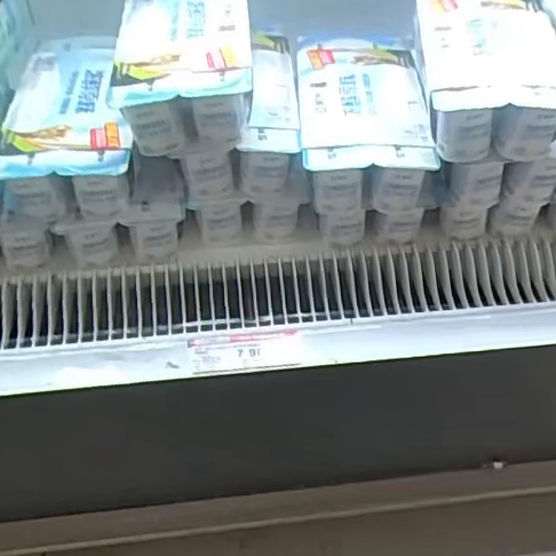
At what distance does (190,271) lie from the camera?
0.687 metres

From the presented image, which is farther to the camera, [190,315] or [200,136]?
[190,315]

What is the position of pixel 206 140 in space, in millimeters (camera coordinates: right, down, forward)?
(-65, -126, 621)

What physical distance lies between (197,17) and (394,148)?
0.759 feet

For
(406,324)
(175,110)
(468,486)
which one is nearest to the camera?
(175,110)

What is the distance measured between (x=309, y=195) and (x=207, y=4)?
21.5 centimetres

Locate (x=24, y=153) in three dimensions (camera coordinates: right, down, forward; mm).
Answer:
(-232, -114, 631)

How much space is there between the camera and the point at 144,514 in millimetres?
803

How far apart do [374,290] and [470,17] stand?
310 mm

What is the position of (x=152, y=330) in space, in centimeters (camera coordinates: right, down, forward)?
(-12.0, 5.0, 65.6)

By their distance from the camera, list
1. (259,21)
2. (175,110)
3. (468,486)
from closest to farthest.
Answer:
(175,110) → (468,486) → (259,21)

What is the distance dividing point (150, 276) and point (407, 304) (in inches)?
10.50

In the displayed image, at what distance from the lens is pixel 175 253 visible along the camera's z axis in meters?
0.694

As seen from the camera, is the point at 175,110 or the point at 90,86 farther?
the point at 90,86

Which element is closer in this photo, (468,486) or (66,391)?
(66,391)

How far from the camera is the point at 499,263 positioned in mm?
704

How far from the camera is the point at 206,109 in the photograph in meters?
0.591

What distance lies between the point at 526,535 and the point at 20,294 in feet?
2.519

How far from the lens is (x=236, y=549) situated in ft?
3.205

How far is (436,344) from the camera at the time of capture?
0.646 m

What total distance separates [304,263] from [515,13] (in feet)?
1.105

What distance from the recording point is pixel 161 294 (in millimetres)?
700

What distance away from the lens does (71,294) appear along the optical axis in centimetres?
67.4
